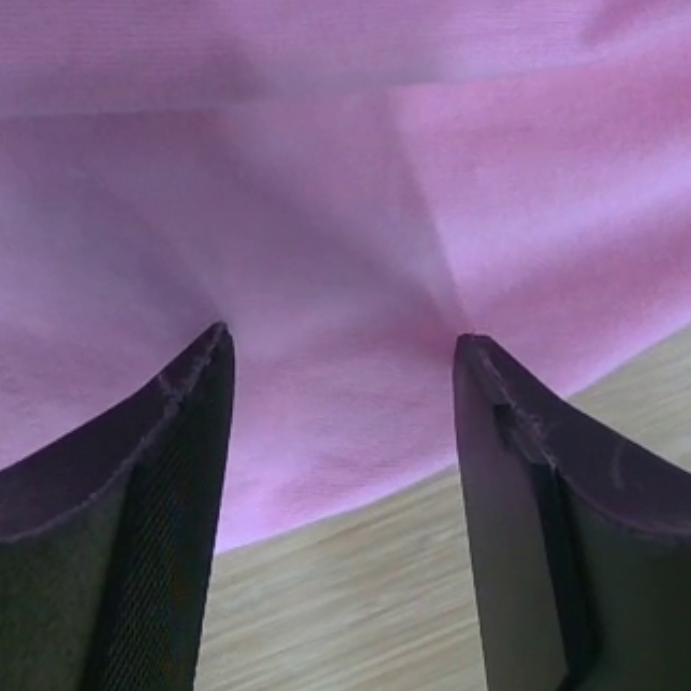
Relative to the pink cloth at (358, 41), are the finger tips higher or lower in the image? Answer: lower
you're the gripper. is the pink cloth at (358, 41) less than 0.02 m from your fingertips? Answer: no
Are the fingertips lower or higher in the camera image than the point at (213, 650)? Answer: higher
